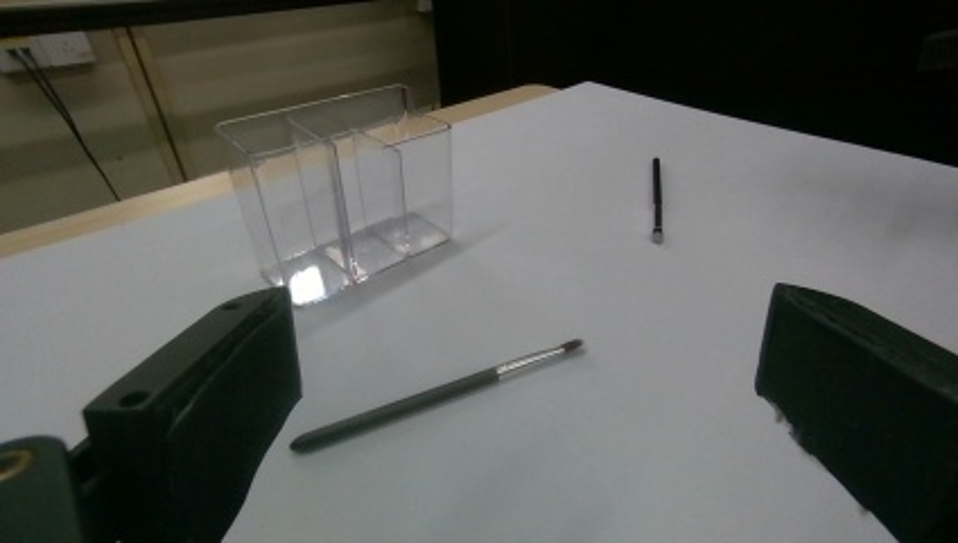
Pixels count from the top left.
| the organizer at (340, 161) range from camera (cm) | 27.0 |
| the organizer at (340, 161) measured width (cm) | 13.2 |
